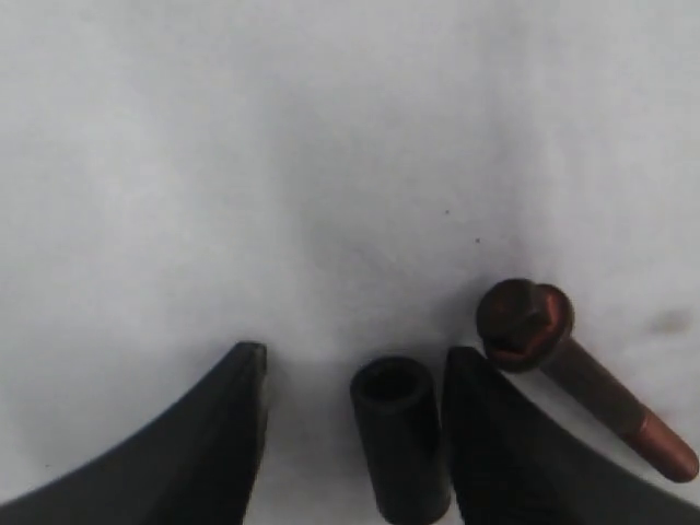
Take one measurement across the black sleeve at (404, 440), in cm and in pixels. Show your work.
Actual size ≈ 1.7 cm
Endpoints: (363, 447), (440, 435)
Apparent size = √((440 − 363)² + (447 − 435)²) = 78 px
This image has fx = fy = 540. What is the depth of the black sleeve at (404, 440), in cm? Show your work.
Depth = focal length × actual size ÷ apparent size = 540 × 1.7 ÷ 78 = 11.8 cm
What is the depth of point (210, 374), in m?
0.099
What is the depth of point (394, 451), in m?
0.115
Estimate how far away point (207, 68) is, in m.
0.102
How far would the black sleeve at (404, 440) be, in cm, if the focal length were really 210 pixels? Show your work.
Depth = focal length × actual size ÷ apparent size = 210 × 1.7 ÷ 78 = 4.6 cm
